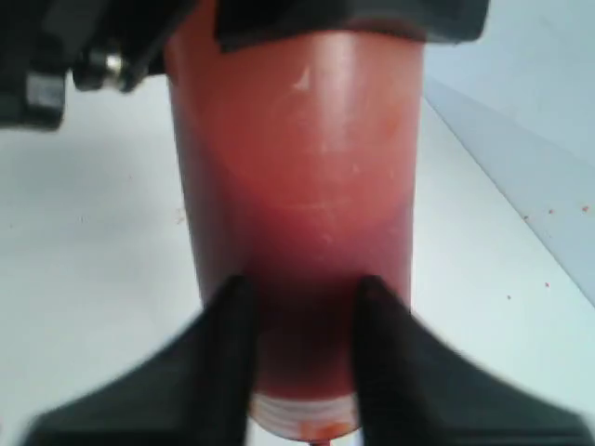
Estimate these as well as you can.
Q: I'd like to know which is nearer the camera: the point at <80, 233> or the point at <398, 116>.
A: Closer: the point at <398, 116>
Q: closest to cam between the point at <184, 251> and the bottle at <297, 167>?
A: The bottle at <297, 167> is nearer.
Q: Could you estimate how far the point at <219, 261> is from the camera?
A: The camera is 11.1 cm from the point at <219, 261>.
Q: What distance separates the point at <501, 318> from the camera?
A: That's 40.3 cm.
Q: I'm wondering how far the bottle at <297, 167> is from the point at <265, 252>.
A: Just about 2.2 cm.
Q: How far is the point at <244, 427> from where the picture was taken?
A: Roughly 10.5 cm.
Q: How far from the camera would you say the point at <265, 252> is?
A: Depth: 10.4 cm.
Q: what's the real distance the point at <398, 116> to the point at <501, 318>
A: I get 36.0 cm.
